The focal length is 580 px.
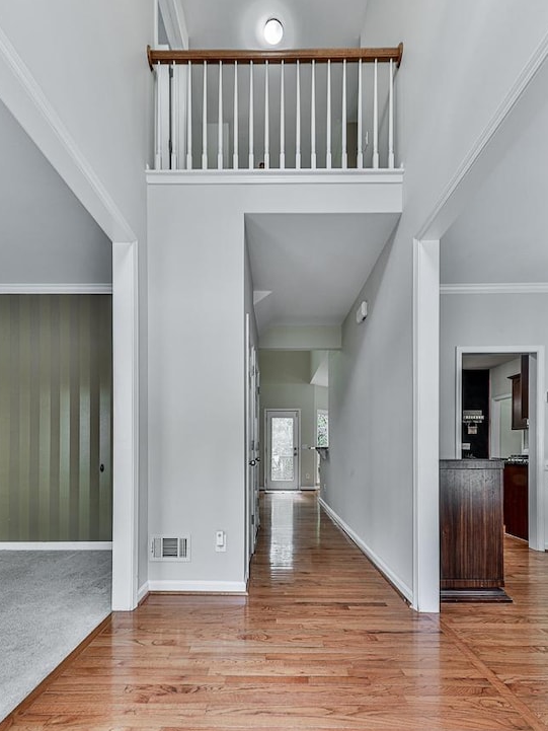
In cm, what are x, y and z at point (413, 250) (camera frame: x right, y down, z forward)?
(90, -74, 373)

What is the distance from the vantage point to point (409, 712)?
230 centimetres

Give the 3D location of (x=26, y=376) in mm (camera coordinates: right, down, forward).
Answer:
(-2440, 110, 5797)

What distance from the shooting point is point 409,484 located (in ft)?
12.3

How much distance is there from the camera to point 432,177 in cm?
329

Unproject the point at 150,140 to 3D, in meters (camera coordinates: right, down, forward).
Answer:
(-0.88, -1.61, 4.17)

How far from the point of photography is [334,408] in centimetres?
810

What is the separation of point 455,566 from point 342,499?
3103 millimetres

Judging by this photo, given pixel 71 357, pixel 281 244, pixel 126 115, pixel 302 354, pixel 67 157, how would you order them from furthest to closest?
pixel 302 354 → pixel 71 357 → pixel 281 244 → pixel 126 115 → pixel 67 157

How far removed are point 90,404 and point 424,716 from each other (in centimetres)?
438

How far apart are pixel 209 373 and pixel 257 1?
13.7ft

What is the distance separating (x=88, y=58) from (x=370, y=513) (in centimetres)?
403

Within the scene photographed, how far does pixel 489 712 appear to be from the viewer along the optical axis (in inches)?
90.6

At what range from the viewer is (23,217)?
4.01m

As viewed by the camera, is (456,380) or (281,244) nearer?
(281,244)

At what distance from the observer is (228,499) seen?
398 centimetres

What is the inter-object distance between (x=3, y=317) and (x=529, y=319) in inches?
207

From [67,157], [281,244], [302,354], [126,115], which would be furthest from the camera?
[302,354]

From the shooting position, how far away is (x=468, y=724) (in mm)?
2207

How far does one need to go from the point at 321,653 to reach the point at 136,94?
3.47 meters

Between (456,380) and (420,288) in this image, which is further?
(456,380)

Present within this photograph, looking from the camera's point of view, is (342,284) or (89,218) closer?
(89,218)

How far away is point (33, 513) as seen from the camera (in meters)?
5.70
